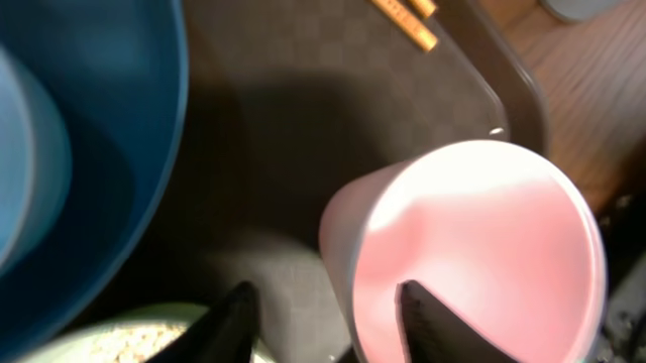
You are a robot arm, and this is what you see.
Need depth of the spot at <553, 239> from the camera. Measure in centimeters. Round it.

10 centimeters

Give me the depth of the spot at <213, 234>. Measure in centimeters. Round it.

15 centimeters

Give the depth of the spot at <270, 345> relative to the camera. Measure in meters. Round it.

0.15 meters

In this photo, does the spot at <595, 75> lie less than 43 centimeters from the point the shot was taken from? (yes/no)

yes

